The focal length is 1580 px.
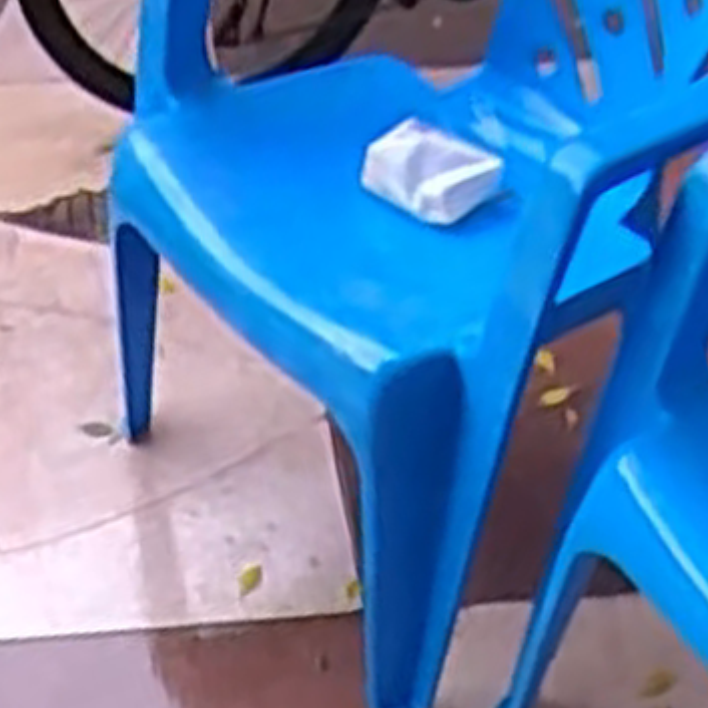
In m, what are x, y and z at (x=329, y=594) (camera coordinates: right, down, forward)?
(-0.022, 0.226, 1.467)

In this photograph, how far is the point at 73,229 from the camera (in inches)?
70.77

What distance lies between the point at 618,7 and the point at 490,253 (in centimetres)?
23.7

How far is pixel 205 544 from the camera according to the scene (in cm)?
150.9

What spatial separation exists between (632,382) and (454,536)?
0.209 m

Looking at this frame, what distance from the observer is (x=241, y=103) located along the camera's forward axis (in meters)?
1.435

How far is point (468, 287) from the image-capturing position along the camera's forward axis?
130.1cm

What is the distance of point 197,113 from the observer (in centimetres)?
136.9

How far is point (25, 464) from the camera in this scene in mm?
1562

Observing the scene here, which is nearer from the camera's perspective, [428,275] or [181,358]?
[428,275]

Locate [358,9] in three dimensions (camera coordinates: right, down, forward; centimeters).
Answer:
(0.4, -51.2, 244.4)

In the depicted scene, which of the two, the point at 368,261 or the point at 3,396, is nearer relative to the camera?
the point at 368,261

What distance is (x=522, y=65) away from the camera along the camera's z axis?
56.10 inches

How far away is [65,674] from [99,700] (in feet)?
0.139

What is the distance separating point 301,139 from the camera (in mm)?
1389

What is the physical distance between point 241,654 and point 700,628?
0.467 meters

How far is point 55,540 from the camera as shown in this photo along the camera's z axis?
151.2 centimetres

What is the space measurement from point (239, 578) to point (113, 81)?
1.209 meters

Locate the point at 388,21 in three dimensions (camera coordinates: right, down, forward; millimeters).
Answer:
(49, -490, 2424)

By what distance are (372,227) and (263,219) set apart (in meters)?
0.090
